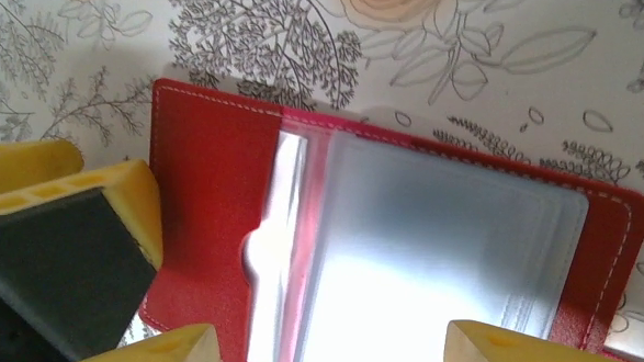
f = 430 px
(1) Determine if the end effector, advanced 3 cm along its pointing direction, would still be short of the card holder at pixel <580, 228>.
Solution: no
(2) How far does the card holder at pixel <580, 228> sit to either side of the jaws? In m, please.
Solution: right 0.061
